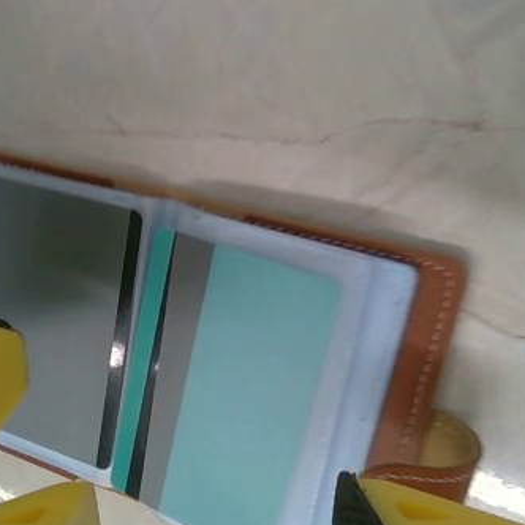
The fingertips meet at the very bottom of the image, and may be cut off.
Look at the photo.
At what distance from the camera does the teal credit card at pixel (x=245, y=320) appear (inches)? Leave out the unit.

6.6

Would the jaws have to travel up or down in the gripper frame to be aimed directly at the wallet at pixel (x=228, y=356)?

down

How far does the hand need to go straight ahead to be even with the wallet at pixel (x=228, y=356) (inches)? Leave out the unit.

3.0

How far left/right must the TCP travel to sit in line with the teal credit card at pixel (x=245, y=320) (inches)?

0.3 to the right

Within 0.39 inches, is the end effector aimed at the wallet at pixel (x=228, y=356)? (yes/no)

No.

